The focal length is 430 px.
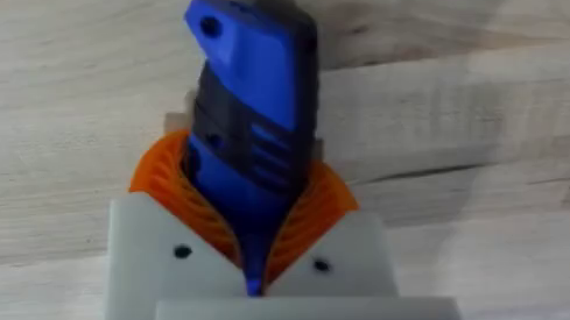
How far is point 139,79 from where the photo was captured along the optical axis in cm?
17.5

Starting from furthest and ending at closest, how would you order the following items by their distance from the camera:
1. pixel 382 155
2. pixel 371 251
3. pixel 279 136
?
1. pixel 382 155
2. pixel 279 136
3. pixel 371 251

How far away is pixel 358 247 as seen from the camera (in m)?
0.15

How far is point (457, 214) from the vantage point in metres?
0.23

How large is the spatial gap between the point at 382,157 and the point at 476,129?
43 mm

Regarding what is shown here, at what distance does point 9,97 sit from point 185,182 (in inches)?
3.37

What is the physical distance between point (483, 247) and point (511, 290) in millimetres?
43

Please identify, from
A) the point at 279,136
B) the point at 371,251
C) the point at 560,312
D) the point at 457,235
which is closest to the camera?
the point at 371,251

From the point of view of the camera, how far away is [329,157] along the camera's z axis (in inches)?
8.00

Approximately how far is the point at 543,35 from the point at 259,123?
122mm

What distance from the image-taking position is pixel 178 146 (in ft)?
0.61

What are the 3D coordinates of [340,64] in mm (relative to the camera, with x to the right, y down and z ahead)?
(23, -40, 179)

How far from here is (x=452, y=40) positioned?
0.581 ft

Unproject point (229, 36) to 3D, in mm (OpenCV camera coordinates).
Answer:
(-22, -48, 162)

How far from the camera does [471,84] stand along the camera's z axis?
0.618 ft

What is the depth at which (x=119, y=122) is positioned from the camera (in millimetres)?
185

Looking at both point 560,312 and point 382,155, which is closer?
point 382,155

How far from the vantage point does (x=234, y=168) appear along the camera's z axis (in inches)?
6.83

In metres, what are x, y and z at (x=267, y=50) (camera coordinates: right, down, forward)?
(-0.007, -0.042, 0.162)

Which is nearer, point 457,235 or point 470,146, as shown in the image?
point 470,146

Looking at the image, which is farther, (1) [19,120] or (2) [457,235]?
(2) [457,235]

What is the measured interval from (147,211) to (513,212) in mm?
185
